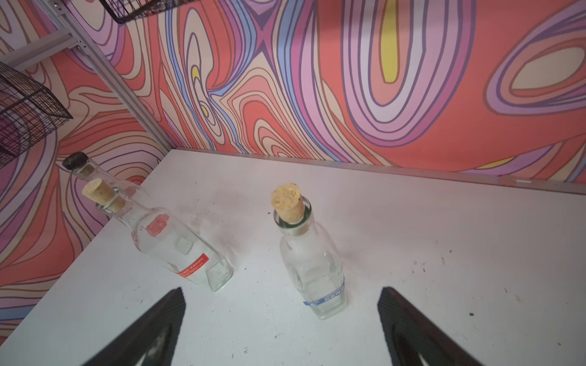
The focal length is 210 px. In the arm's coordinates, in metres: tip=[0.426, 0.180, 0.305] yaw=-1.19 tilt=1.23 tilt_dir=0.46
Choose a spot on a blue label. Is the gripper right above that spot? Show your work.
Blue label: at (330, 295)
Spot straight below the gripper: (328, 362)
Gap right in the image ~ 0.018 m
Gap up in the image ~ 0.049 m
Image right, in the arm's axes = (cos(yaw), sin(yaw)) = (cos(-1.19), sin(-1.19)) = (0.372, -0.928)
Image up, in the arm's axes = (-sin(yaw), cos(yaw)) = (0.928, 0.372)
Move = gap right * image right + gap up * image up = 0.018 * (0.372, -0.928) + 0.049 * (0.928, 0.372) = (0.052, 0.002) m
New position = tip + move = (0.426, 0.180) + (0.052, 0.002) = (0.478, 0.182) m
Length of the move = sqrt(0.052**2 + 0.002**2) = 0.052 m
Lined up (within 0.02 m)? 0.052 >= 0.02, so no
